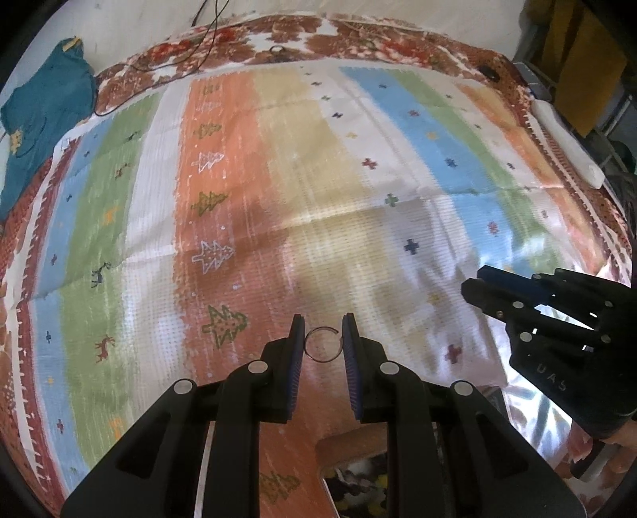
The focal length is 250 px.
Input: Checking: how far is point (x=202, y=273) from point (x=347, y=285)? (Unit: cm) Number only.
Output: 13.4
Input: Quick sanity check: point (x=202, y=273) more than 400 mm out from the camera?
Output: no
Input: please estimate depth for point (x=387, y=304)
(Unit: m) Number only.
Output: 0.215
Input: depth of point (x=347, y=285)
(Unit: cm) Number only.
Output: 21.7
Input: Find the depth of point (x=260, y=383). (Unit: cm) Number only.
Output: 7.0
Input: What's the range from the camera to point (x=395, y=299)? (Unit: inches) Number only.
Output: 8.5
